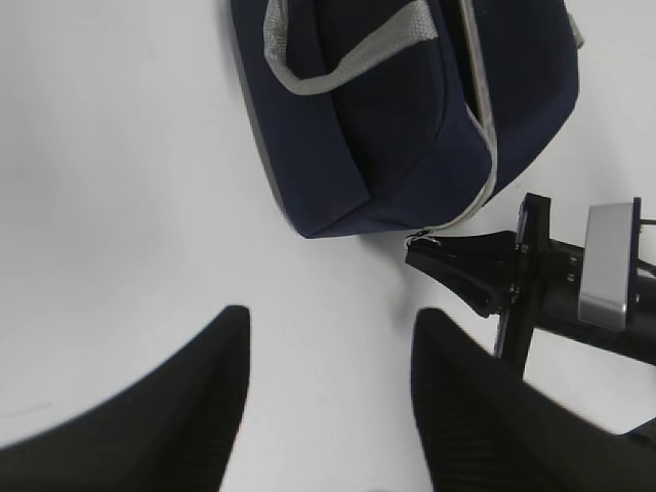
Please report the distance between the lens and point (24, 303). That's 34.0 centimeters.
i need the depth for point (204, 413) The depth is 8.3 centimeters.
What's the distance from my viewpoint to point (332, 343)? Maybe 40.8 centimeters.
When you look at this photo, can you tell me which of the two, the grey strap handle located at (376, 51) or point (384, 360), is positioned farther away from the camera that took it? Looks like point (384, 360).
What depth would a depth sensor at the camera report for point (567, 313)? Somewhere near 29.0 centimeters.
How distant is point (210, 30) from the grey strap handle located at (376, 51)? It's about 21.5 centimeters.
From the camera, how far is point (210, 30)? Close to 42.4 centimeters.
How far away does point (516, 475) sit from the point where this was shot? That's 6.5 centimeters.
